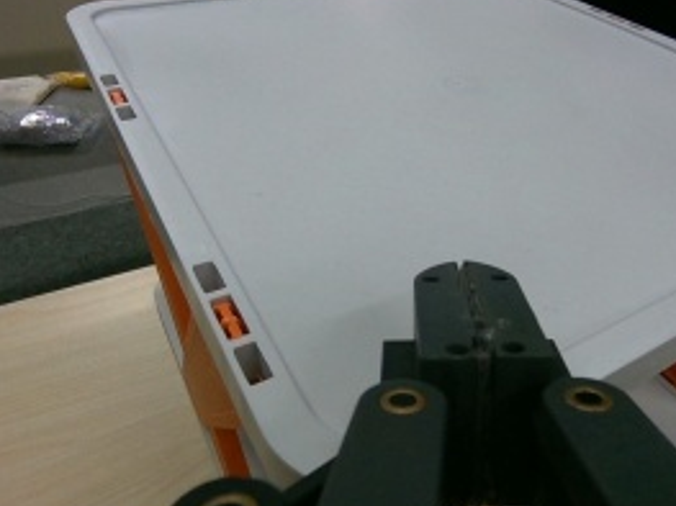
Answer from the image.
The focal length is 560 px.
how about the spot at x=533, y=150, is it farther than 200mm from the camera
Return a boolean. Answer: False
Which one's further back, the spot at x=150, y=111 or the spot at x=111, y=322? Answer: The spot at x=111, y=322
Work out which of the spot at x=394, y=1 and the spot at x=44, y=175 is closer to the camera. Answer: The spot at x=394, y=1
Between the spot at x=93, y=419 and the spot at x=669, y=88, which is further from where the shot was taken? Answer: The spot at x=93, y=419
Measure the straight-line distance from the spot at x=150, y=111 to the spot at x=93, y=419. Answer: 184mm
